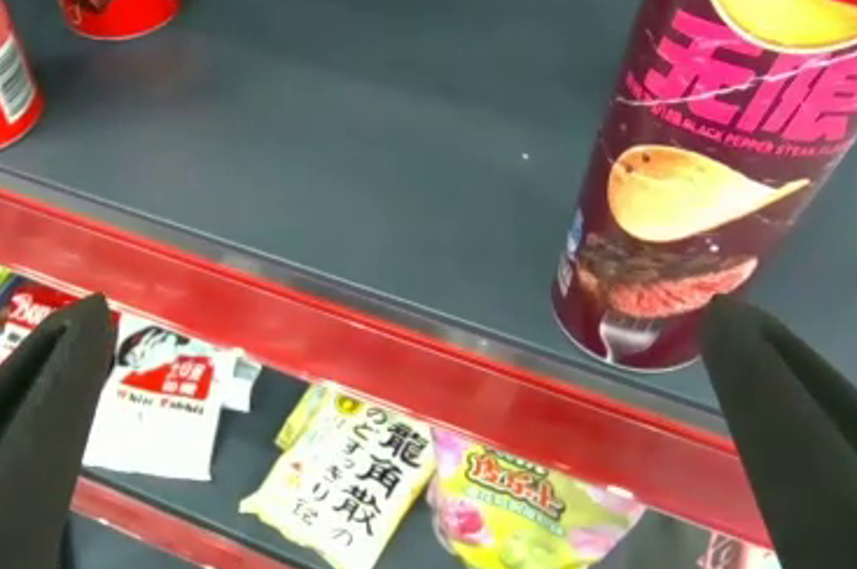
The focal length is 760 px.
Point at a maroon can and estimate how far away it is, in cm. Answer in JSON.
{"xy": [767, 136], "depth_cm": 19.2}
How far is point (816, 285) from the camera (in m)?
0.306
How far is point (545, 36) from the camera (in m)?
0.422
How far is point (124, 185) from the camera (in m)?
0.347
